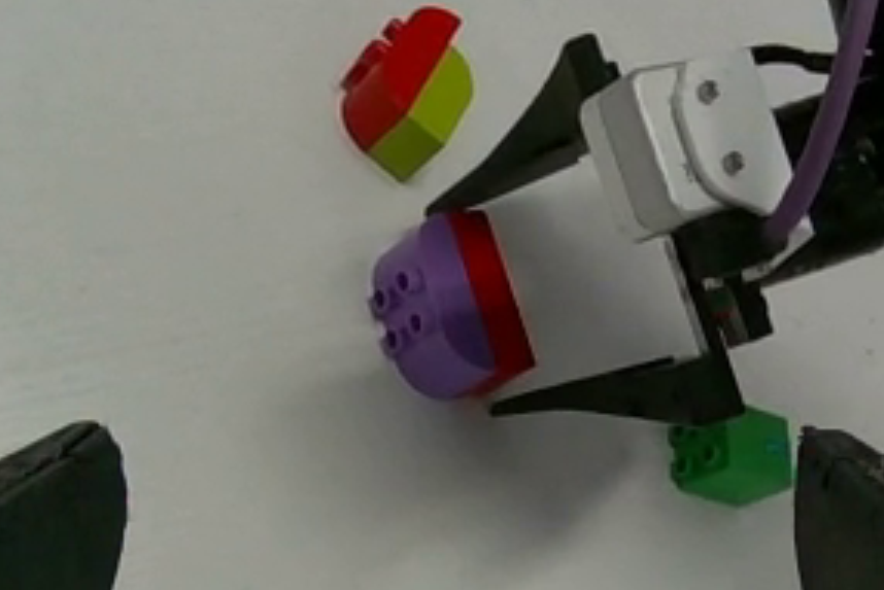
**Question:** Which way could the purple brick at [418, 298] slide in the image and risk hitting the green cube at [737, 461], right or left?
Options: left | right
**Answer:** right

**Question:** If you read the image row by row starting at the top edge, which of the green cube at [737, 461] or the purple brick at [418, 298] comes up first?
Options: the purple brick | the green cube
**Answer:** the purple brick

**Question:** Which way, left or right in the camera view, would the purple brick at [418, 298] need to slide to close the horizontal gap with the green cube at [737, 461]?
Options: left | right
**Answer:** right

